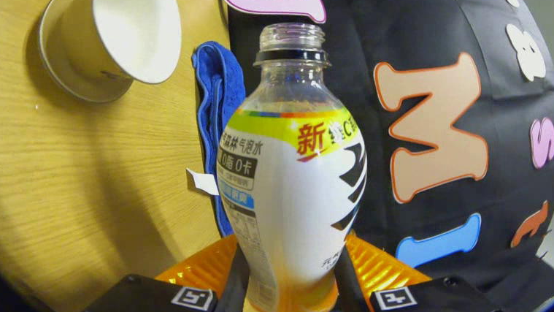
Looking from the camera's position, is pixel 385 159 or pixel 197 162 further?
pixel 385 159

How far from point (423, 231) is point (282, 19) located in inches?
25.13

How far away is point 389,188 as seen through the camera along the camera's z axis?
1.453 feet

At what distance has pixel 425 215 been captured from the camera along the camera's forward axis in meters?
0.44

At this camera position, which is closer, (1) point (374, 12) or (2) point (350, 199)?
(2) point (350, 199)

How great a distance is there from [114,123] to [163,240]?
0.12 m

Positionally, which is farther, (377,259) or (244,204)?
(377,259)

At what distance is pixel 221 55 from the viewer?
0.30 metres

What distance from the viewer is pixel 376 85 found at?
0.42 metres

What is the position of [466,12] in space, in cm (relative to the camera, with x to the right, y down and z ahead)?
(52.1, -43.3, 35.9)

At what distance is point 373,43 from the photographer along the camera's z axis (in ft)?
1.37

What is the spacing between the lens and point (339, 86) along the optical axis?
0.44m

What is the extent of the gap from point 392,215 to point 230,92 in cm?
42.4

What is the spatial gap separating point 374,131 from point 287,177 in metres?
0.42

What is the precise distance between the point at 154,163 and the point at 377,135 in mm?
397

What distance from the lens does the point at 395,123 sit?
0.42 m

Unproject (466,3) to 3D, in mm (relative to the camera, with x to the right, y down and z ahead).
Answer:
(534, -471, 350)

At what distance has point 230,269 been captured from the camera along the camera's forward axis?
0.09 metres

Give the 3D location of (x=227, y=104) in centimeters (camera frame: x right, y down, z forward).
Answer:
(-7.3, -8.2, 32.5)

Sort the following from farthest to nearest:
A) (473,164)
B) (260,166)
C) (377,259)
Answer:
(473,164)
(377,259)
(260,166)

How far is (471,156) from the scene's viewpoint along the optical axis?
0.41 meters

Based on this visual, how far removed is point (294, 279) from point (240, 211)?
0.04 meters

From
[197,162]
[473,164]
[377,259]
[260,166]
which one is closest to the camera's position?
[260,166]
